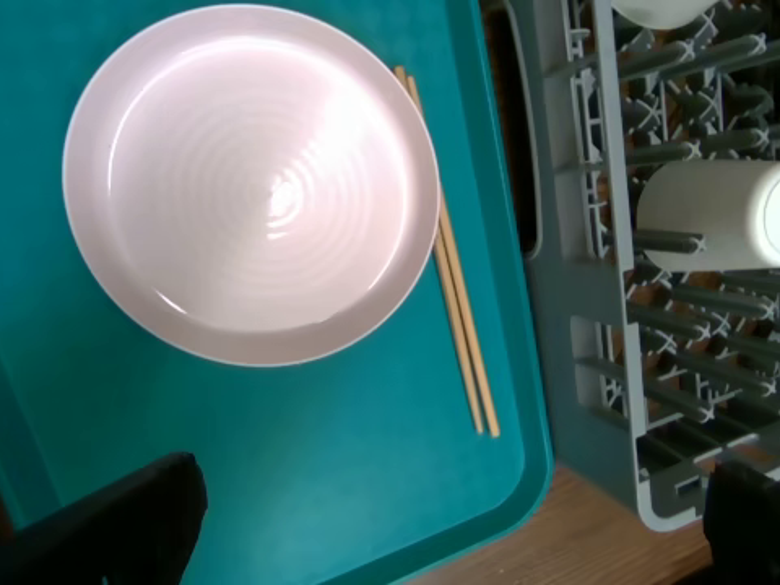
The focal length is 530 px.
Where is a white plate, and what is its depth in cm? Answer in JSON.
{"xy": [251, 163], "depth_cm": 28.6}
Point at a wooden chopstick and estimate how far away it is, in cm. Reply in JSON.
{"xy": [449, 265], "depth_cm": 33.6}
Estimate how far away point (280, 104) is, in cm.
28.6
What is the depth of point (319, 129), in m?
0.29
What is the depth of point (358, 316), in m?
0.31
